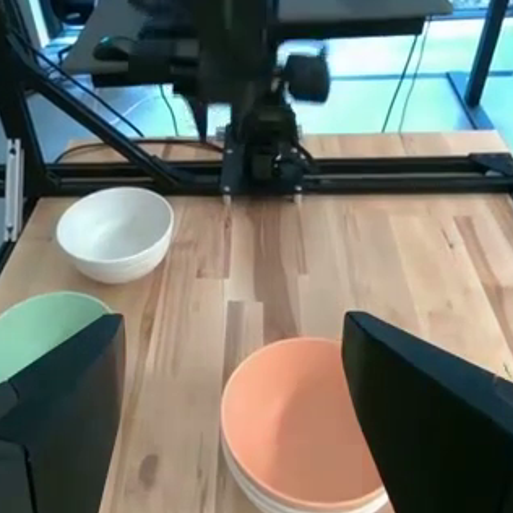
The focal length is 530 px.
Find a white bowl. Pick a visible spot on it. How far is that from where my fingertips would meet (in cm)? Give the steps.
Where the fingertips would meet: pixel (238, 335), depth ≈ 10.9 cm
White bowl: pixel (117, 224), depth ≈ 74.0 cm
Forward = object depth - fingertip depth = 74.0 - 10.9 = 63.1 cm
Right of the fingertips ≈ -10.8 cm
Down from the fingertips ≈ -4.7 cm
Total distance = √(forward² + right² + down²) = √(63.1² + (-10.8)² + (-4.7)²) = 64.2 cm
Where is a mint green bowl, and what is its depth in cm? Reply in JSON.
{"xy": [47, 317], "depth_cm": 59.3}
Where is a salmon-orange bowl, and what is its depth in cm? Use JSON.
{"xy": [297, 452], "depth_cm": 43.8}
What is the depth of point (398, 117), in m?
2.818
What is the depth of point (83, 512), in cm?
7.9
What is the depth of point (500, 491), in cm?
6.0
